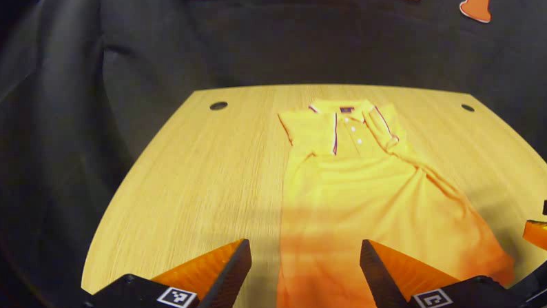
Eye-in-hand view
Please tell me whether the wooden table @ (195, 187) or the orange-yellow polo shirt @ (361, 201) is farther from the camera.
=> The wooden table
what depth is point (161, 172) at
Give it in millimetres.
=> 448mm
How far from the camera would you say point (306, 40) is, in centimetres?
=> 61.4cm
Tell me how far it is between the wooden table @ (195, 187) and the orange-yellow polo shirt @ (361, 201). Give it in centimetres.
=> 29.7cm
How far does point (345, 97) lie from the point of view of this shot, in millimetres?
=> 657mm
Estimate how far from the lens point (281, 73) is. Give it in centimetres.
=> 72.6cm
